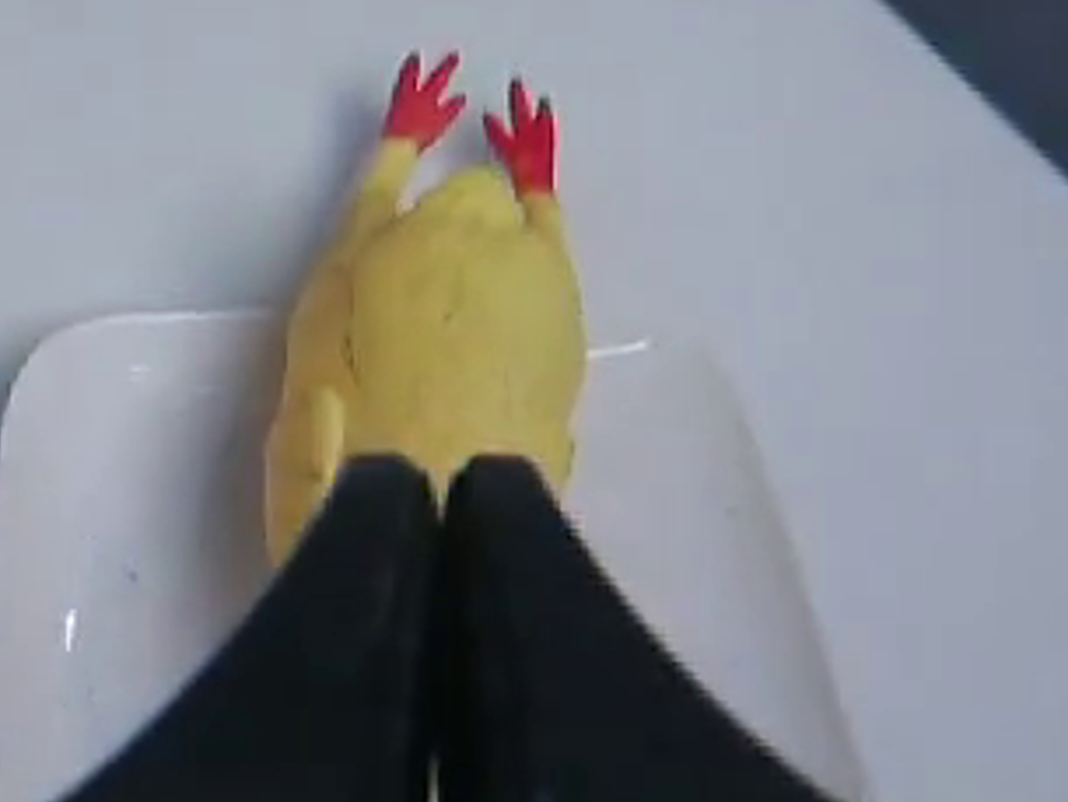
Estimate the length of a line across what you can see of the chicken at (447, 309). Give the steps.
Physical size ≈ 8.0 cm
Edge pixels: (295, 309), (579, 309)
Apparent size = 579 - 295 = 284 px
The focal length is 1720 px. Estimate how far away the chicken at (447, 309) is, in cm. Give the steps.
Depth = focal length × physical size / apparent size = 1720 × 8.0 / 284 = 48.5 cm
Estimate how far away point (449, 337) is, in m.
0.458
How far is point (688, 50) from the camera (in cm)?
68.0
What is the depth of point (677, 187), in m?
0.631
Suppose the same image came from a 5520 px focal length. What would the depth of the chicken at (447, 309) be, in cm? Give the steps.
Depth = focal length × physical size / apparent size = 5520 × 8.0 / 284 = 155.5 cm
